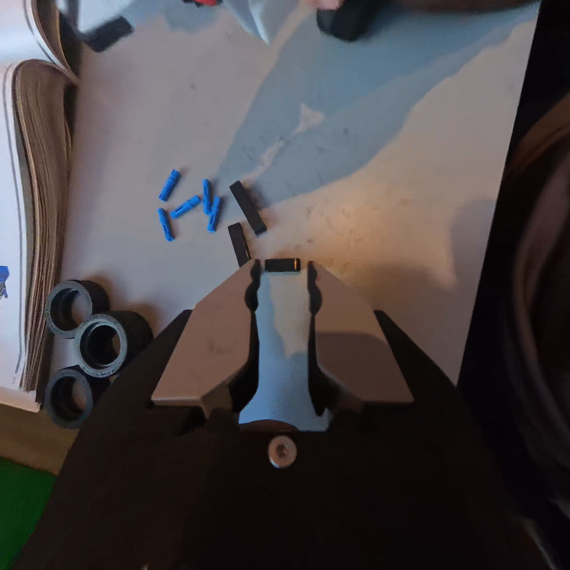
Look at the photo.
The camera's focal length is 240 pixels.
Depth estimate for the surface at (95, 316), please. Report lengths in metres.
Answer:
Maybe 0.157 metres.
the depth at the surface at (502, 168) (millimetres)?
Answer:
138 millimetres or so.
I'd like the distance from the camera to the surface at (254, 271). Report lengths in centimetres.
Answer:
The camera is 12.0 centimetres from the surface at (254, 271).
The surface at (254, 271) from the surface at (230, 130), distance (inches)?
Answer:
Roughly 4.6 inches.
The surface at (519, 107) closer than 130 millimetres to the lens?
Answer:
No
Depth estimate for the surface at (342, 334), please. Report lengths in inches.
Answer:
3.3 inches from the camera.
